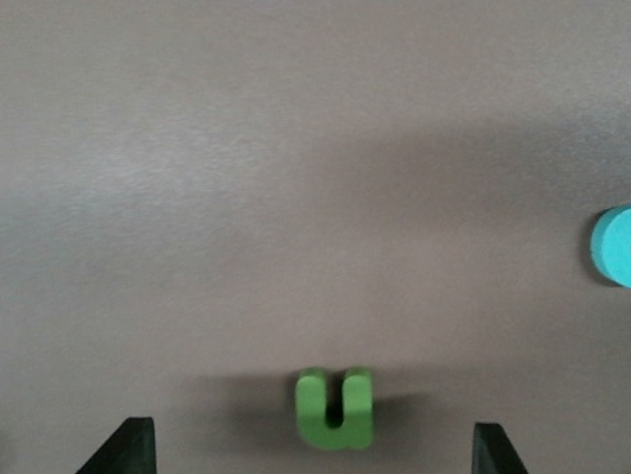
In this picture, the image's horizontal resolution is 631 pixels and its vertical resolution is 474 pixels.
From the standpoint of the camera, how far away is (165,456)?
18.5cm

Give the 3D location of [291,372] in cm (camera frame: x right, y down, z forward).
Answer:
(-0.7, 4.4, 17.6)

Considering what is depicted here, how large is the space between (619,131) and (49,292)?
0.187m

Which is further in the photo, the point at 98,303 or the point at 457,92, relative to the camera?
the point at 98,303

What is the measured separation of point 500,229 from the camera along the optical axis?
0.162 m

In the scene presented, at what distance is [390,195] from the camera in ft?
0.542

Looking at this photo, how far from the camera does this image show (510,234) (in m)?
0.162

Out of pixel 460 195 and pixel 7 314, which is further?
pixel 7 314

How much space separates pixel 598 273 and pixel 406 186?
2.56 inches

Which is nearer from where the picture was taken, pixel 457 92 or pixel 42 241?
pixel 457 92

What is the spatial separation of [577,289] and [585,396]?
0.115 feet

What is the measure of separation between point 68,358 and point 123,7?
0.115 meters

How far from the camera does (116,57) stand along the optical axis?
0.170 meters

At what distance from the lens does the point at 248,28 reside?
0.539ft

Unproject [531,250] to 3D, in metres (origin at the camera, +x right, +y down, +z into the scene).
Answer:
(0.066, 0.004, 0.162)

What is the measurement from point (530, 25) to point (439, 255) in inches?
2.86

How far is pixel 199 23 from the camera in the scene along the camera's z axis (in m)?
0.166

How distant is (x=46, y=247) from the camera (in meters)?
0.181

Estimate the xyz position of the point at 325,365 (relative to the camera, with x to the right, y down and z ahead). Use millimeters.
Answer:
(3, 42, 174)

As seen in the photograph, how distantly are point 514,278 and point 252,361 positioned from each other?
0.088 m

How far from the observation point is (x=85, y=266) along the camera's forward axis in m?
0.180
